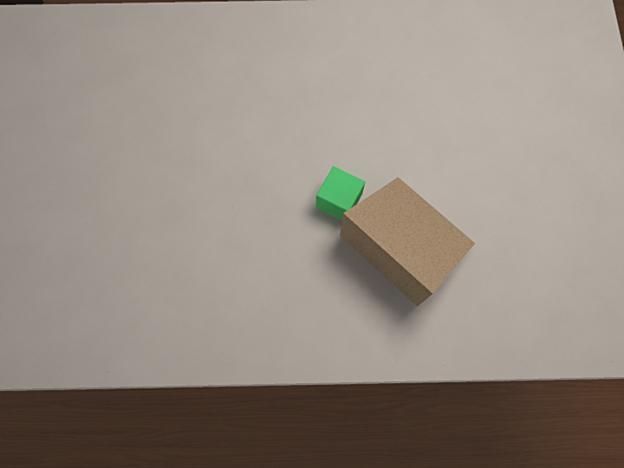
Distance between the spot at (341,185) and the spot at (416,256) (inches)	6
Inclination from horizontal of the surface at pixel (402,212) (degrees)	38
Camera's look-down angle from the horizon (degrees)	73
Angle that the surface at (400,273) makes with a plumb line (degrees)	0
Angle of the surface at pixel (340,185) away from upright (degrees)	90
